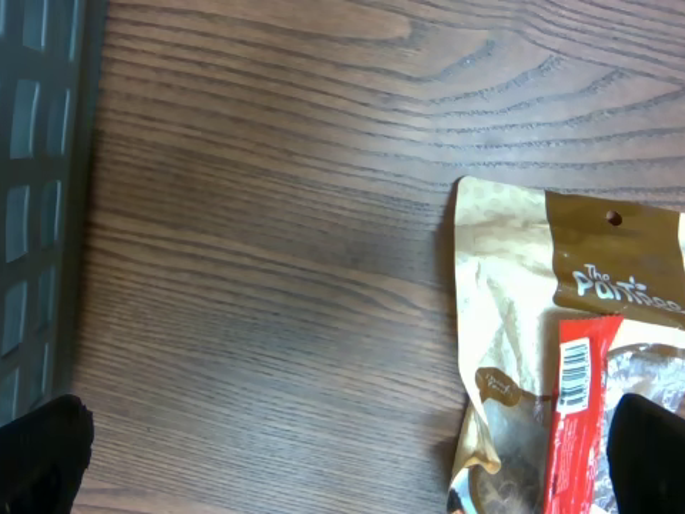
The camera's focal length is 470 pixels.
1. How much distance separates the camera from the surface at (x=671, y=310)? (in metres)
about 0.210 m
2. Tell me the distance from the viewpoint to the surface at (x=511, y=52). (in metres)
about 0.222 m
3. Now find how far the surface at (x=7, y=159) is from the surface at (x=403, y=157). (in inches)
about 6.5 in
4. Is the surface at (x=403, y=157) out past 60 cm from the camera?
no
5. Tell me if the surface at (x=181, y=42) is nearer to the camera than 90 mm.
no
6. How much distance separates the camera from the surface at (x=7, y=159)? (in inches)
about 6.0 in
